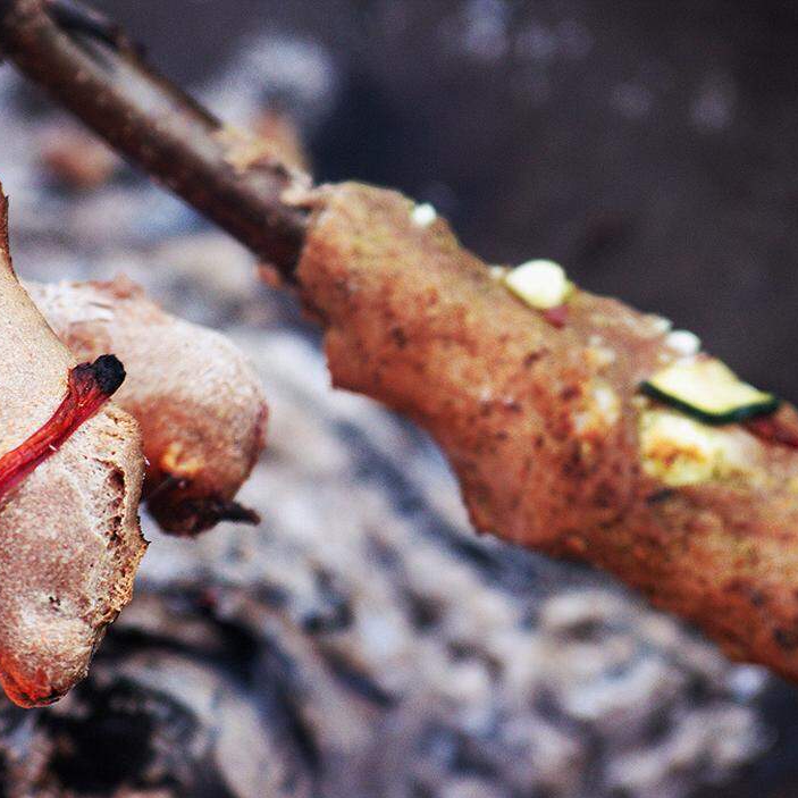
the zucchini slice breadth	0.015 m
est. distance the bread dough wrapped on stick near (623, 451) to the zucchini slice near (710, 391)	0.025 m
